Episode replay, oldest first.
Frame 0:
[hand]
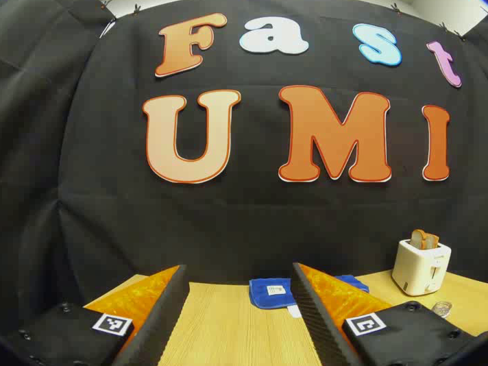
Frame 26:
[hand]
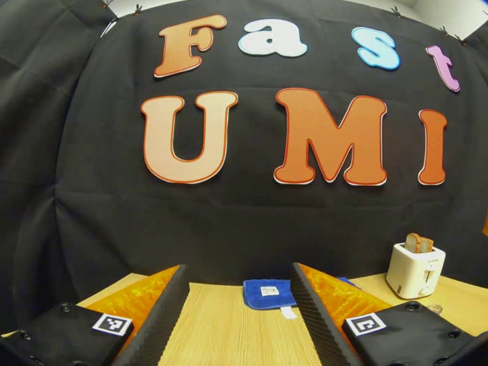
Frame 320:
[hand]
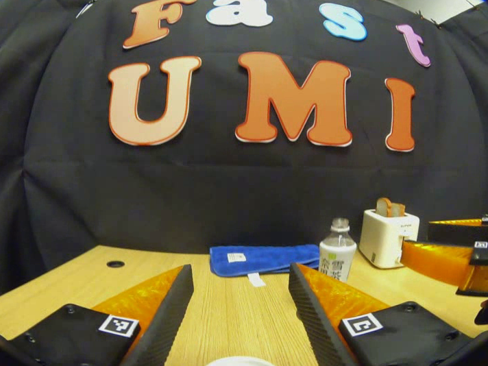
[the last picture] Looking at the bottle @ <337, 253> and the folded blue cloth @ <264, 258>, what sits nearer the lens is the bottle.
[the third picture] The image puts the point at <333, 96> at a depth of 60.3 cm.
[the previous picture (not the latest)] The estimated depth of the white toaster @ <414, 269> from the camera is 41.9 cm.
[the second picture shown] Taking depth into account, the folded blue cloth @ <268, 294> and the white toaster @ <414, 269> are 43.0 cm apart.
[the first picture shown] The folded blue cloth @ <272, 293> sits 56.3 cm from the camera.
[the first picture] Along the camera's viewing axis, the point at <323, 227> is 62.2 cm out.
